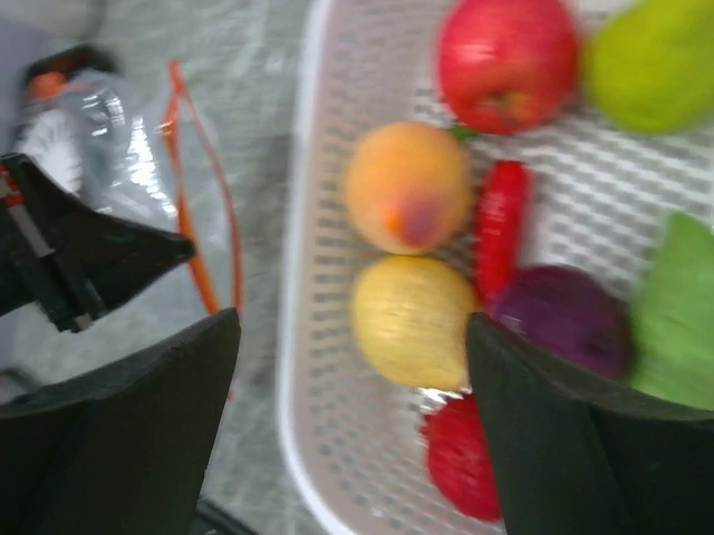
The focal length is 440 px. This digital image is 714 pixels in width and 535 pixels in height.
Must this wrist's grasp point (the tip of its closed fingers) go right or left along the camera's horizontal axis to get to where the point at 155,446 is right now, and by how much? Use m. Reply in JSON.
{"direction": "left", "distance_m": 0.040}

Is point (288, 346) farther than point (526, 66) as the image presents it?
Yes

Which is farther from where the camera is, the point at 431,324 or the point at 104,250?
the point at 104,250

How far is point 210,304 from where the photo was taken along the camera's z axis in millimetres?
345

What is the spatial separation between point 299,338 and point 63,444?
19.5 cm

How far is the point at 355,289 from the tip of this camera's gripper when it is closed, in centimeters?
11.9

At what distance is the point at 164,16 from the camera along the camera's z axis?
0.499 metres

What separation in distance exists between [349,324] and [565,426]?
223 millimetres

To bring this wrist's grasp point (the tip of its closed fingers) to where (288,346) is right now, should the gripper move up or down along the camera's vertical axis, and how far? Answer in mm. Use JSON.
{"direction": "down", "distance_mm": 29}

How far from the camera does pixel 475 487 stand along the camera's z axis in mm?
215

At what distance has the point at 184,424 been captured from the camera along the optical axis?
10.7 cm

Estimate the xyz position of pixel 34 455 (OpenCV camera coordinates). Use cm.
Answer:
(-4.6, 2.6, 6.0)

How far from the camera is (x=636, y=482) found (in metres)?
0.057

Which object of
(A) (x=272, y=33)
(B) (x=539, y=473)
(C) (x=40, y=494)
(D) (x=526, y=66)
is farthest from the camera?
(A) (x=272, y=33)

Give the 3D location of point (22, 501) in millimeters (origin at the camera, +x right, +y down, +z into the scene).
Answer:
(-48, 33, 61)

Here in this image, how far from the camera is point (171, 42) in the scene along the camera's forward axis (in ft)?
1.602

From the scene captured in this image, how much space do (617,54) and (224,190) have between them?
13.48 inches

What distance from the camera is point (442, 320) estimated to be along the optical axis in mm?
230

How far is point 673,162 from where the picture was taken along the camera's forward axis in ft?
0.754

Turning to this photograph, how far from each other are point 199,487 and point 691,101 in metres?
0.236

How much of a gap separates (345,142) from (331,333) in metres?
0.124

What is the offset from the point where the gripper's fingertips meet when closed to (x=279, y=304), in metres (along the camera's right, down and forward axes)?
(-0.070, 0.016, 0.232)

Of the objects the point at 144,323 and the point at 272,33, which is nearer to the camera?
the point at 272,33

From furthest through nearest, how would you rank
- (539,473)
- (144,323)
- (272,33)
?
(144,323) → (272,33) → (539,473)

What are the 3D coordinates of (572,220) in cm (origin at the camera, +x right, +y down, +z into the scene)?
(12.1, -2.6, 25.5)

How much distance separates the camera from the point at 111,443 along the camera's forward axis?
7.8 cm

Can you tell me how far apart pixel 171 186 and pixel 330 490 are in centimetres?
36.4
